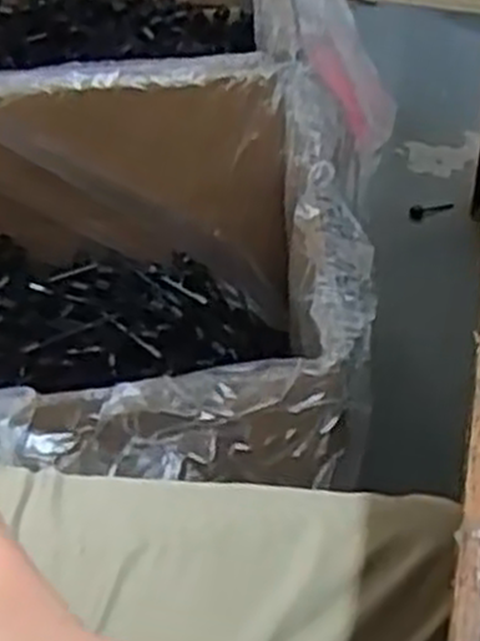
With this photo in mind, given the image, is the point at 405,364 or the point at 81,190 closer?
the point at 81,190

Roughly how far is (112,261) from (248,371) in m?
0.349

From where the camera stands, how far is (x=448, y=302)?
3.945ft

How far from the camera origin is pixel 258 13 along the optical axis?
86.5 centimetres

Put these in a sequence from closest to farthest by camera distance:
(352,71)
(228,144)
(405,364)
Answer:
1. (228,144)
2. (352,71)
3. (405,364)

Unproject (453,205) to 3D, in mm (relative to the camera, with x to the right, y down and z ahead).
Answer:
(287, -155, 1248)

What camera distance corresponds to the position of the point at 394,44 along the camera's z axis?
1.388 m

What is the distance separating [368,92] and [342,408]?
0.479 m

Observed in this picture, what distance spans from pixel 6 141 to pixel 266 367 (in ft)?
1.095

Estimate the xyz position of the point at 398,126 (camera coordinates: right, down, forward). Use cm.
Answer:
(24.1, -29.7, 142.0)

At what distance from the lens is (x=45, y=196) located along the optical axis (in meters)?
0.844

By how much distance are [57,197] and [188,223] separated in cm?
11.5

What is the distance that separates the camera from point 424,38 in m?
1.355

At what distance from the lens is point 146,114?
78.0cm

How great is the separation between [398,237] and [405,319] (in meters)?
0.113

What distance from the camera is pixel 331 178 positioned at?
0.672 meters

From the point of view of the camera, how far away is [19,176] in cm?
82.7

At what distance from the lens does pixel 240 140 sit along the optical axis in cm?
78.6

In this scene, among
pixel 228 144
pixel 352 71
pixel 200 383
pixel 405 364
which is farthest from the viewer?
pixel 405 364

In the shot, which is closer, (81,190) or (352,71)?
(81,190)

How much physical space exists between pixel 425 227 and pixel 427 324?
135mm

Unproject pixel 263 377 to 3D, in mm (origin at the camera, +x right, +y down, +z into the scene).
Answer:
(15, 34, 582)

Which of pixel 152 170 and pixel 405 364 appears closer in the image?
pixel 152 170
